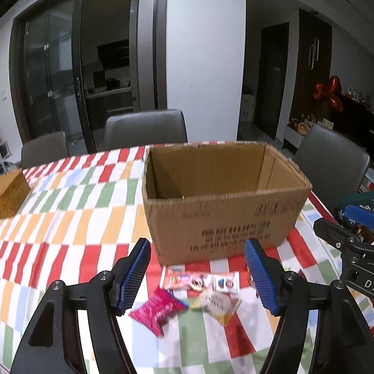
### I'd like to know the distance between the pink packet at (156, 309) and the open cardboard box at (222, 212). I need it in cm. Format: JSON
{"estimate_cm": 16.0}

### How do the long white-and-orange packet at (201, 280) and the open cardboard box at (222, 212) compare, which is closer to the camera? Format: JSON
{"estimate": "open cardboard box"}

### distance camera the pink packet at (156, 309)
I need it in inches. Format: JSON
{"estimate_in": 7.7}

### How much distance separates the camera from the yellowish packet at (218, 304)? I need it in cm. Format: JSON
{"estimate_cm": 20.4}

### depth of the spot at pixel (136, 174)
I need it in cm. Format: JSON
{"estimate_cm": 51.3}

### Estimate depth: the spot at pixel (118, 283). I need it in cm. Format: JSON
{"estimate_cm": 7.2}

